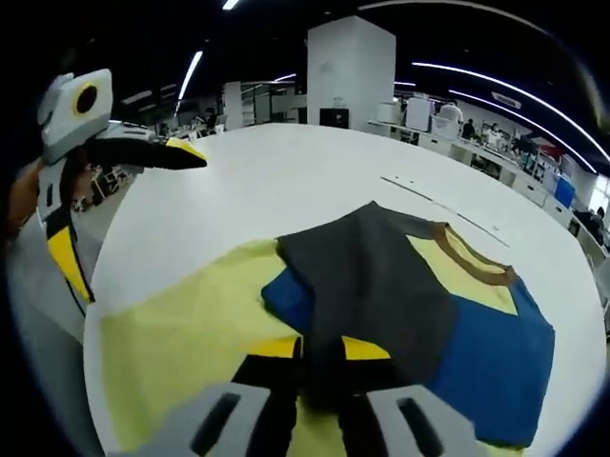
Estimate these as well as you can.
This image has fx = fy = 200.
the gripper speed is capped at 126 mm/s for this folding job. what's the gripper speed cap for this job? 126 mm/s
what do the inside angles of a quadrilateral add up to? they add up to 360 degrees.
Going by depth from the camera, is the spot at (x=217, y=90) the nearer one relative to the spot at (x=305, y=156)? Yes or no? no
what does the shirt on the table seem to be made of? it looks like it's made of soft fabric.
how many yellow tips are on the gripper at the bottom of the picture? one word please two
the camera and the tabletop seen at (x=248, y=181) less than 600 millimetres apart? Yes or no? yes
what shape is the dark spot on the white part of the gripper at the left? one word round
